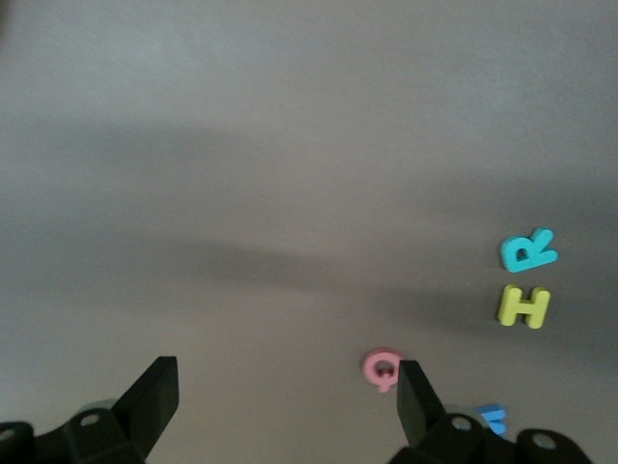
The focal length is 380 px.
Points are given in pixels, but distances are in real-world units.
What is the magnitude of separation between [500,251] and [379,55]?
16.4 cm

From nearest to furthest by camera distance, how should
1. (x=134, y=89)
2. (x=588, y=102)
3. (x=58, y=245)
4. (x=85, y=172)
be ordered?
(x=588, y=102) → (x=134, y=89) → (x=85, y=172) → (x=58, y=245)

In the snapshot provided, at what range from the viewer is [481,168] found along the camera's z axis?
258 mm

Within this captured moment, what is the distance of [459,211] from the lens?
0.880 ft

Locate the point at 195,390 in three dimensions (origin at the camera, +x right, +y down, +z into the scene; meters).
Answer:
(-0.105, 0.139, 0.337)

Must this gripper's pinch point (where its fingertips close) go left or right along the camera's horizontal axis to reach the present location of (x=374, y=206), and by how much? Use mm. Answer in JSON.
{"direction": "right", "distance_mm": 56}

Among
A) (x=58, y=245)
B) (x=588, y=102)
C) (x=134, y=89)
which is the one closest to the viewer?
(x=588, y=102)

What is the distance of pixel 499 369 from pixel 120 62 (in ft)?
1.216

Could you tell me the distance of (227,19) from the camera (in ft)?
0.807

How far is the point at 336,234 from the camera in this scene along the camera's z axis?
0.925ft

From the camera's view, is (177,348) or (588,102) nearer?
(588,102)

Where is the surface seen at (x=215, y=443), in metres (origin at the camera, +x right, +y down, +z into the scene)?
(-0.091, 0.196, 0.353)

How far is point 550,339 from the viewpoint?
0.953ft

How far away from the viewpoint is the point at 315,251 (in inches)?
11.32

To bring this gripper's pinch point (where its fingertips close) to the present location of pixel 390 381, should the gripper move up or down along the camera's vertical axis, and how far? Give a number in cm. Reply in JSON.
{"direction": "down", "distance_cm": 5.8}

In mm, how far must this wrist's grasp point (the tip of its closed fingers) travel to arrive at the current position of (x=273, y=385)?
179

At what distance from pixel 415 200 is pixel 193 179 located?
0.165 m

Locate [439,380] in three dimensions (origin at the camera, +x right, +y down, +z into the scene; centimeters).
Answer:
(10.6, 12.0, 31.0)

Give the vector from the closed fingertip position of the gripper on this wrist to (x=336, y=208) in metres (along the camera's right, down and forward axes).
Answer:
(0.028, -0.083, 0.112)

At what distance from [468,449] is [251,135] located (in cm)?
22.9

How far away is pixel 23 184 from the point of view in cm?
29.5

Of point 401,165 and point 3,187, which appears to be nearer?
point 401,165

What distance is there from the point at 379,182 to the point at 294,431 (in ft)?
0.779

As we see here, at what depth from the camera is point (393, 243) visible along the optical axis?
28.0 cm

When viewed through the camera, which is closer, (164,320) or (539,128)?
(539,128)

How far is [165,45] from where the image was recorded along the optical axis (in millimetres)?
255

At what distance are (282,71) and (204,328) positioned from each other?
0.699 ft
